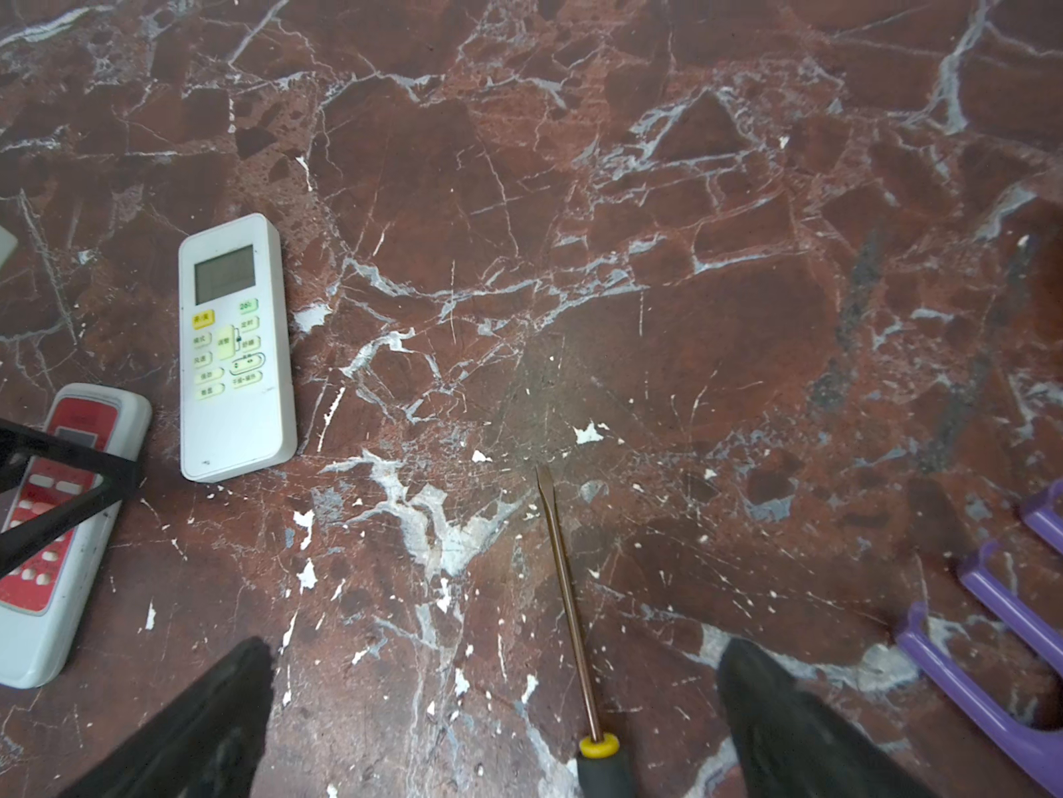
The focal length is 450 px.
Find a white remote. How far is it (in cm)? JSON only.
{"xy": [238, 433], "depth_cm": 21.4}
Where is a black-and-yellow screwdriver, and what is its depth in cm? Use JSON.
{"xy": [602, 757], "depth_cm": 15.7}
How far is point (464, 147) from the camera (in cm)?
25.3
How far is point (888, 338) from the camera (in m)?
0.188
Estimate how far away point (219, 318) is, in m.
0.234
